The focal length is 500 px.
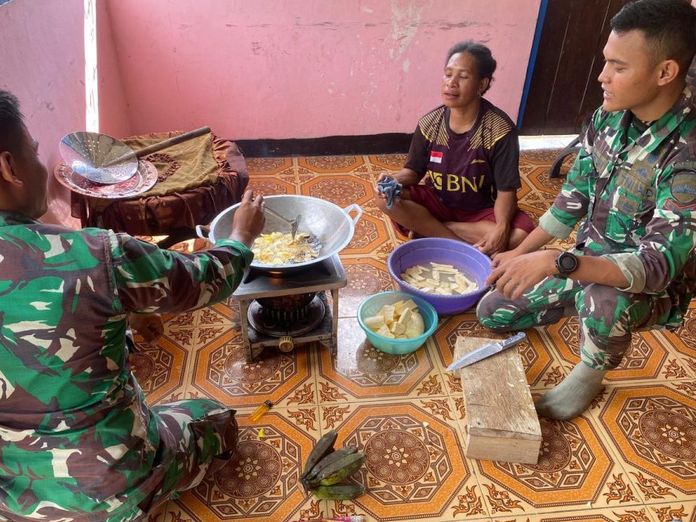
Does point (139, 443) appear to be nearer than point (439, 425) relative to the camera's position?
Yes

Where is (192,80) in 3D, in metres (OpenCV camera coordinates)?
(-1.13, -1.32, 3.67)

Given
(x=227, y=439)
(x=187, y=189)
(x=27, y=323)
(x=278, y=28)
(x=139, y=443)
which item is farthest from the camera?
(x=278, y=28)

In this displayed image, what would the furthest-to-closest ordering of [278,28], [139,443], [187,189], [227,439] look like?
[278,28] > [187,189] > [227,439] > [139,443]

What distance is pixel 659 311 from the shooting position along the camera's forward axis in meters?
1.90

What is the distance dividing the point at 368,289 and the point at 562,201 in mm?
1060

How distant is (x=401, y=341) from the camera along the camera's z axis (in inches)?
86.0

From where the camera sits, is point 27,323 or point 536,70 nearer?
point 27,323

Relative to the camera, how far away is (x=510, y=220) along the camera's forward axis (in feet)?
8.92

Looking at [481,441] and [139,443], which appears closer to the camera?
[139,443]

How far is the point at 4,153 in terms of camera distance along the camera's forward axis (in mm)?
1049

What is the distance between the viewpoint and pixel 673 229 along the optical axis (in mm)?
1630

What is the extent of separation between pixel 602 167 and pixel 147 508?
1.99m

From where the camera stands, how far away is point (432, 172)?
285cm

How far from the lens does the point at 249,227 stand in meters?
1.67

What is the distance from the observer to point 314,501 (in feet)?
5.75

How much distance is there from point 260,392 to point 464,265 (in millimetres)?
1241

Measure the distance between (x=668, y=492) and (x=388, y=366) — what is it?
1133mm

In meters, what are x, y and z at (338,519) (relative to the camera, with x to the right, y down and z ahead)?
(-0.03, 0.87, 1.69)

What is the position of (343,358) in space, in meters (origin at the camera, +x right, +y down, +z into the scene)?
(-0.02, 0.45, 2.32)

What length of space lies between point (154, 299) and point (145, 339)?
1.29m

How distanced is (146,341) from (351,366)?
100 centimetres

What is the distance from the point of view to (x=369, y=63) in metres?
3.74
